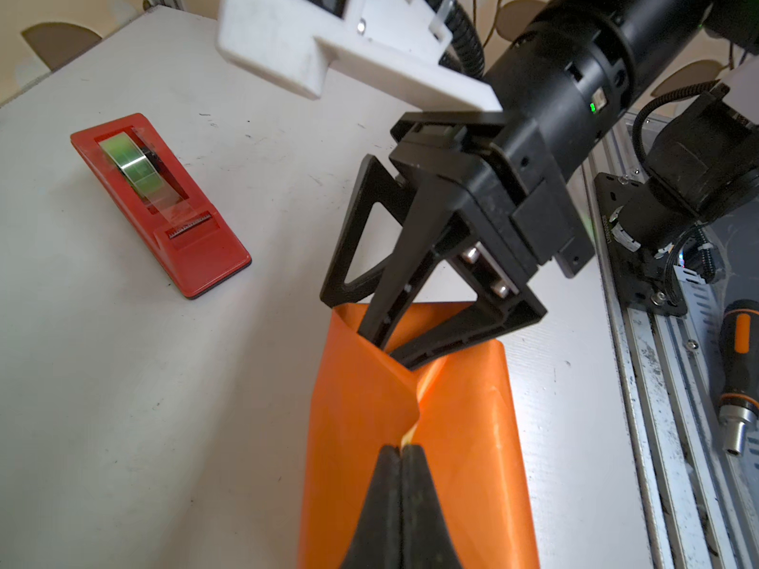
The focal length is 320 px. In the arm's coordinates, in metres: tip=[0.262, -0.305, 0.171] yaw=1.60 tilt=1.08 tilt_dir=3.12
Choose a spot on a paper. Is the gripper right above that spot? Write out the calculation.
Paper: pixel (467, 443)
Spot straight below the gripper: (377, 500)
Gap right in the image ≈ 0.032 m
Gap up in the image ≈ 0.012 m
Image right, in the arm's axes = (cos(yaw), sin(yaw)) = (cos(1.60), sin(1.60)) = (-0.029, 1.000)
Image up, in the arm's axes = (-sin(yaw), cos(yaw)) = (-1.000, -0.029)
Move = gap right × image right + gap up × image up = 0.032 × (-0.029, 1.000) + 0.012 × (-1.000, -0.029) = (-0.013, 0.032) m
New position = tip + move = (0.262, -0.305) + (-0.013, 0.032) = (0.249, -0.273) m
Length of the move = √((-0.013)² + 0.032²) = 0.035 m
Lined up (within 0.02 m)? 0.035 ≥ 0.02, so no
